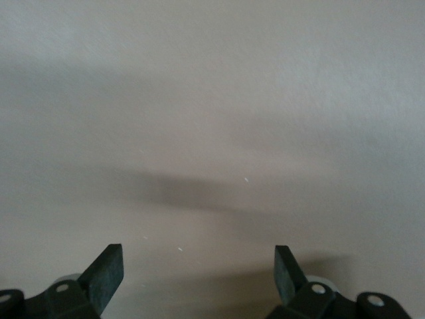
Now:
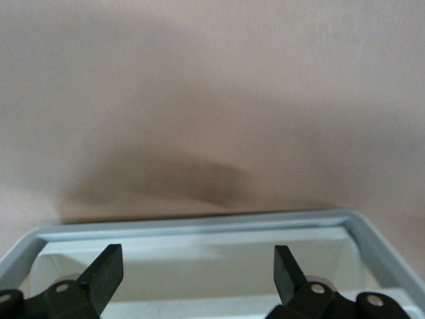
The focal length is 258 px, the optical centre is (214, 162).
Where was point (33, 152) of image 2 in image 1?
out of view
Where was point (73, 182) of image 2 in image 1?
out of view
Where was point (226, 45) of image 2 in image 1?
hidden
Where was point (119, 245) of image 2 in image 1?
on the gripper
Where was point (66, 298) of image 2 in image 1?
on the gripper
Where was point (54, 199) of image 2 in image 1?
out of view
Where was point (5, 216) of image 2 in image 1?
out of view
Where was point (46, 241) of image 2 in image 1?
out of view
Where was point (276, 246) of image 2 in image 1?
on the gripper
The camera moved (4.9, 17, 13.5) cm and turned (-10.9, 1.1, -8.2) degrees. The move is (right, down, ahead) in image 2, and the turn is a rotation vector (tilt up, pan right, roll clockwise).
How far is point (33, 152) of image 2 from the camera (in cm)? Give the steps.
Same point in image 1: out of view, so can't triangulate
Depth ≈ 19.9 cm
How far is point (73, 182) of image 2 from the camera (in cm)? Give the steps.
Same point in image 1: out of view, so can't triangulate
Depth ≈ 21.1 cm
